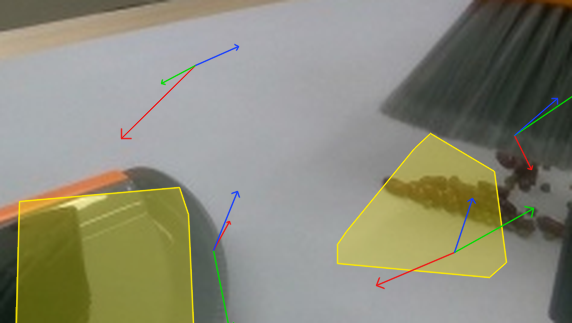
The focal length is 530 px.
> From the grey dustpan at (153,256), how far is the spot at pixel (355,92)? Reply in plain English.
approx 21.0 centimetres
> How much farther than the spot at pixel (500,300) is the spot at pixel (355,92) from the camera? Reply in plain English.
Roughly 15.2 centimetres farther from the camera.
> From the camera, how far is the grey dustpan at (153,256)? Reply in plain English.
Maybe 22.4 centimetres.
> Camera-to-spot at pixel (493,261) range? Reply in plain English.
That's 24.9 centimetres.
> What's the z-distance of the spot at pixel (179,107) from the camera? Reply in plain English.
The camera is 33.7 centimetres from the spot at pixel (179,107).
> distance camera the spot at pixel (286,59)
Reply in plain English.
About 41.5 centimetres from the camera.
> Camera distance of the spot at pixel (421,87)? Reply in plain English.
Maybe 22.9 centimetres.
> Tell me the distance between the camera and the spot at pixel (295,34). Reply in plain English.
About 45.8 centimetres.
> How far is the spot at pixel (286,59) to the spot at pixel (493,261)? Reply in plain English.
~23.1 centimetres
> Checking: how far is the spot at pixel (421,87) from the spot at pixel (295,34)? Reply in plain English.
They're about 24.7 centimetres apart.
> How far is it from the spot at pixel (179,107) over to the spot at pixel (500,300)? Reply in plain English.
They're about 21.7 centimetres apart.
